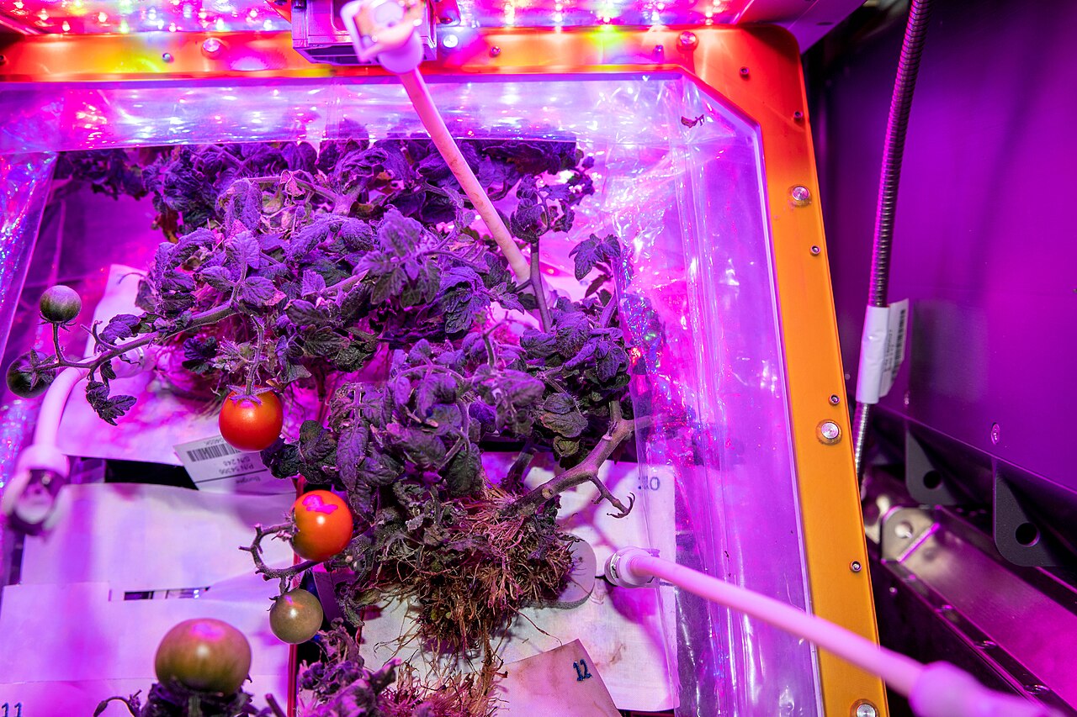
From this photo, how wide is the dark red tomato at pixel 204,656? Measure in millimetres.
42 millimetres
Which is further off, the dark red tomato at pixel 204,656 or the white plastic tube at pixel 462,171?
the white plastic tube
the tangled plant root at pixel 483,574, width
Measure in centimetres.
10.2 centimetres
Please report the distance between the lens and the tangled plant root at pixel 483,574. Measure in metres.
0.537 metres
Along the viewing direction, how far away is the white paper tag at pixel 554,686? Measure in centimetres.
56.8 centimetres
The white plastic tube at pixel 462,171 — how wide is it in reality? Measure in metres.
0.011 metres
